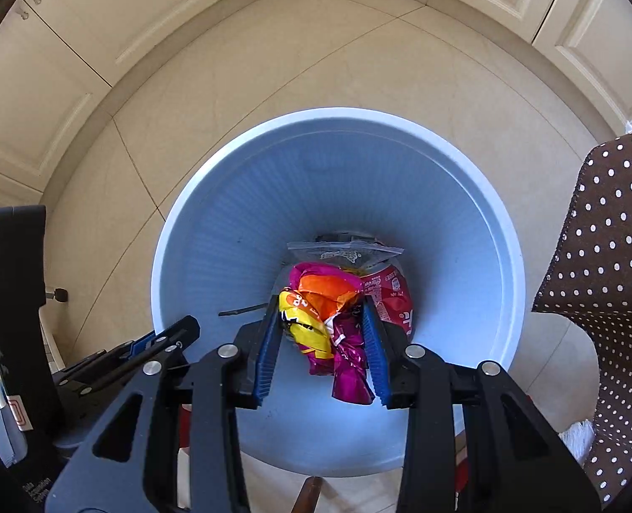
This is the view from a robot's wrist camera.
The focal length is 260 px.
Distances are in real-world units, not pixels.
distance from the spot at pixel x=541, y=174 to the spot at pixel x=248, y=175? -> Approximately 22.0 inches
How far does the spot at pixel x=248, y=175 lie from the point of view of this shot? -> Approximately 7.2 inches
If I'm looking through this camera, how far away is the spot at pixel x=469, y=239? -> Approximately 6.0 inches
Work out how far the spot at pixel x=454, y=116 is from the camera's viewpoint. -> Approximately 15.9 inches
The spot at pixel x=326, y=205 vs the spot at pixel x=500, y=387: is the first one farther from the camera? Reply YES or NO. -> YES
